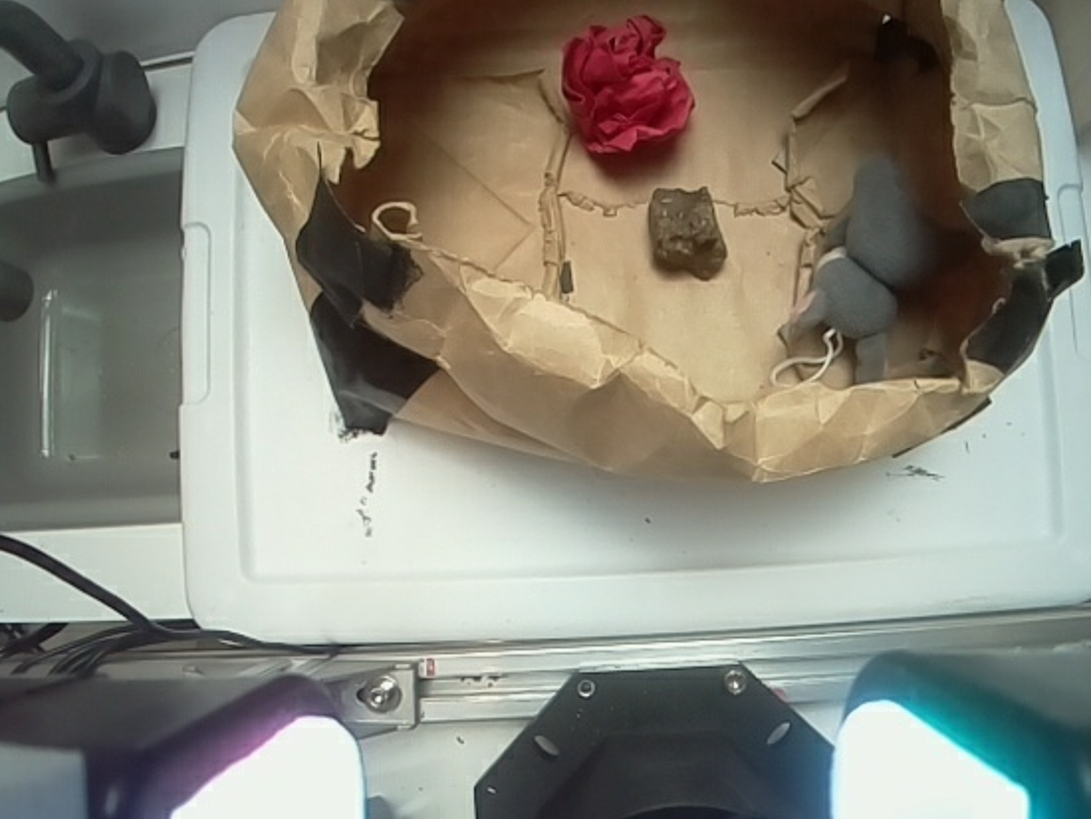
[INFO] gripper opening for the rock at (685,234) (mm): 30
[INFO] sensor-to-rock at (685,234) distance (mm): 284
